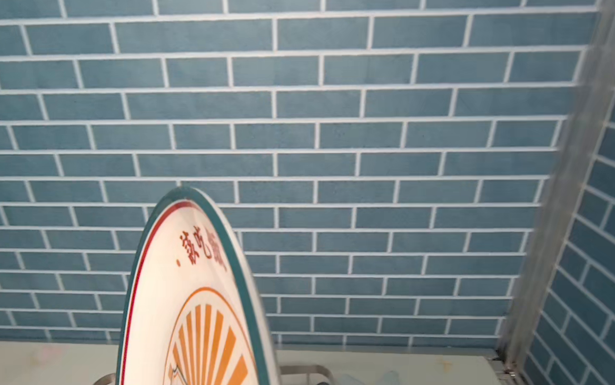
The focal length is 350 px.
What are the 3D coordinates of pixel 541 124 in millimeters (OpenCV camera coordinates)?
(336, -88, 557)

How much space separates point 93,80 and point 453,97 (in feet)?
1.69

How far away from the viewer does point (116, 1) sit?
0.49 m

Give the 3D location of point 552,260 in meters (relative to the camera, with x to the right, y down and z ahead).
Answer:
(0.389, 0.105, 0.589)

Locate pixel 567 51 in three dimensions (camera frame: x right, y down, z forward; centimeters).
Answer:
(34.5, -17.1, 52.9)

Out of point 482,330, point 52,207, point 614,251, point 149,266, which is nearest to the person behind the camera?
point 149,266

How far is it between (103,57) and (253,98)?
8.51 inches

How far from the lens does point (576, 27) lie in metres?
0.52

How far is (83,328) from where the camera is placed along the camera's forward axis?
0.65 m

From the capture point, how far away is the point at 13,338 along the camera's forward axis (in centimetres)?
66.0

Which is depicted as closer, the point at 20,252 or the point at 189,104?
the point at 189,104

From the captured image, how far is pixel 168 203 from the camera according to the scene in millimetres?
159

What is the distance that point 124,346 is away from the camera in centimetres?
19.2

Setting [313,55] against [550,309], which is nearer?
[313,55]

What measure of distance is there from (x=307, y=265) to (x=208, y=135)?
0.26 metres

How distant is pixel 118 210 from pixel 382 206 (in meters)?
0.44

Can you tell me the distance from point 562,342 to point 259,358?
2.154ft

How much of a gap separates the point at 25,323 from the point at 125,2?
1.954 feet

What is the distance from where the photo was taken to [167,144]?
547 millimetres

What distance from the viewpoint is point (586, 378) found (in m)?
0.51

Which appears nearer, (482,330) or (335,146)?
(335,146)

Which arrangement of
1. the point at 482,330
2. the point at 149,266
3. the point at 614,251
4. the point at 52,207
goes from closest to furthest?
the point at 149,266, the point at 614,251, the point at 52,207, the point at 482,330

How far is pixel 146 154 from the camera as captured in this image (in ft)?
1.81
